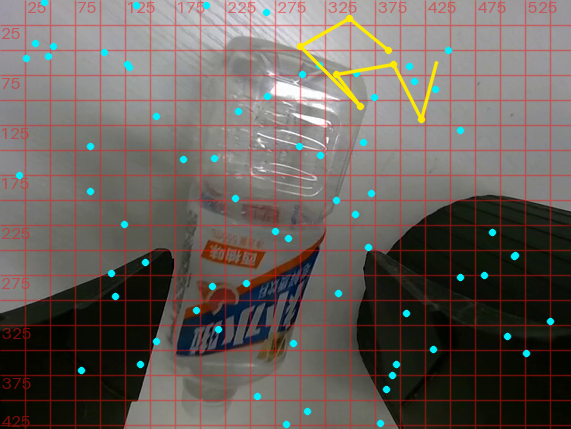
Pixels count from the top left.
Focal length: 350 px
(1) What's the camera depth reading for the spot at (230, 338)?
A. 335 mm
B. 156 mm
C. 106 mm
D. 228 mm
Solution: B.
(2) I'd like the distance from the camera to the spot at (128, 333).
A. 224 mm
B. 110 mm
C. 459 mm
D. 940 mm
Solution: B.
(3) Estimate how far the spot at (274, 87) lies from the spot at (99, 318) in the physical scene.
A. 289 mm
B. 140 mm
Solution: B.
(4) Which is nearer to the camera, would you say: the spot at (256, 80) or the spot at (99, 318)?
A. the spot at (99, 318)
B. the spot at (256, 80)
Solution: A.
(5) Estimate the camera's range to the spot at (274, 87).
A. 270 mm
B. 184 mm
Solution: B.
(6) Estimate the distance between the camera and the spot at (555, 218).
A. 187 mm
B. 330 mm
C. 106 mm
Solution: A.
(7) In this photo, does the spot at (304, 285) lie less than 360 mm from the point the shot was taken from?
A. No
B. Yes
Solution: B.
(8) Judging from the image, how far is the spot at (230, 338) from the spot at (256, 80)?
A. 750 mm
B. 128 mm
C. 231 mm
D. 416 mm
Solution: B.
